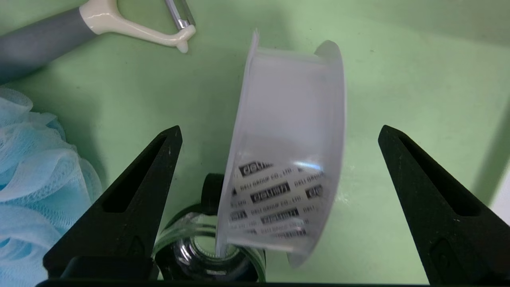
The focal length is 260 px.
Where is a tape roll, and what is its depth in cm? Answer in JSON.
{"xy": [286, 139], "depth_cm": 8.6}
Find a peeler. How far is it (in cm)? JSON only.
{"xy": [119, 24], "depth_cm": 16.6}
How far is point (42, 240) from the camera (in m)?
0.140
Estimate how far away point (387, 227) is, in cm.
20.2
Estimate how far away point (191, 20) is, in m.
0.175
